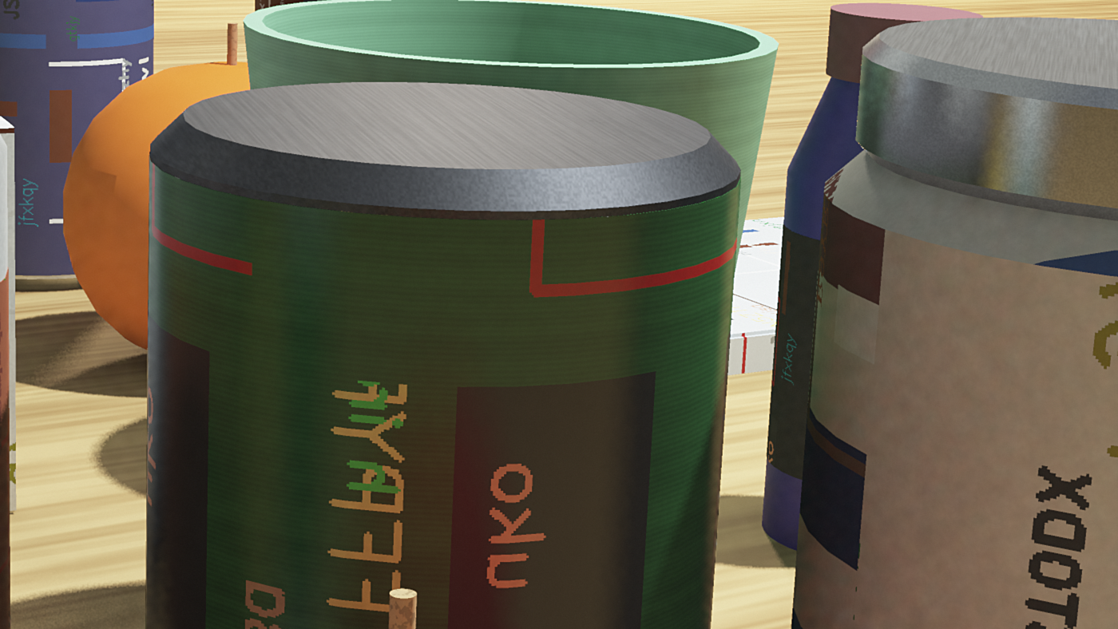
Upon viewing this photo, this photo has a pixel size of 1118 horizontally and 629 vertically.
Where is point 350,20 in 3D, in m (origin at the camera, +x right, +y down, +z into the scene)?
(-0.037, -0.052, 0.421)

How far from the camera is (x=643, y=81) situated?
35.7cm

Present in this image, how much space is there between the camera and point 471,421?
27.3cm

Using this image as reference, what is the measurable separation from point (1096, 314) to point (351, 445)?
0.279 feet

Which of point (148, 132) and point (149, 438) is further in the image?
point (148, 132)

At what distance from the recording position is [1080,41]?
31.0 centimetres

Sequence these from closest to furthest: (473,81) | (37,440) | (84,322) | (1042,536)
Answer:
(1042,536) → (473,81) → (37,440) → (84,322)

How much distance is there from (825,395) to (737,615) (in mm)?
151

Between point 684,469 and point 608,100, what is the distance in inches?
2.35

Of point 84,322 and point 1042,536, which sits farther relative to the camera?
point 84,322

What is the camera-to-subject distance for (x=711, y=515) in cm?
30.3

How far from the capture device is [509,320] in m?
0.27

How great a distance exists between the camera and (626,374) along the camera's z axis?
0.917 ft

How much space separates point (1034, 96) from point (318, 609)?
0.332 feet

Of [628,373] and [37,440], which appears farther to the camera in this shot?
[37,440]

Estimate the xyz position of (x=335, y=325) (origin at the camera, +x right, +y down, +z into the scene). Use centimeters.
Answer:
(-2.5, 0.1, 27.2)

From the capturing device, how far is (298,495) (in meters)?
0.28

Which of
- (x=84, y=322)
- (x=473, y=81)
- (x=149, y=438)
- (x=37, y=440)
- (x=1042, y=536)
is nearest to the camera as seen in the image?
(x=1042, y=536)

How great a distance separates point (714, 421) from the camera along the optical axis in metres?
0.30

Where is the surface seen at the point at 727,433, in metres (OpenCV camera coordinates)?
(0.040, 0.028, 0.564)

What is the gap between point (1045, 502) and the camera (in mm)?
275

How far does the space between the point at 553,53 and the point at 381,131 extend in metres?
0.14

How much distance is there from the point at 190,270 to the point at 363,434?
0.097ft
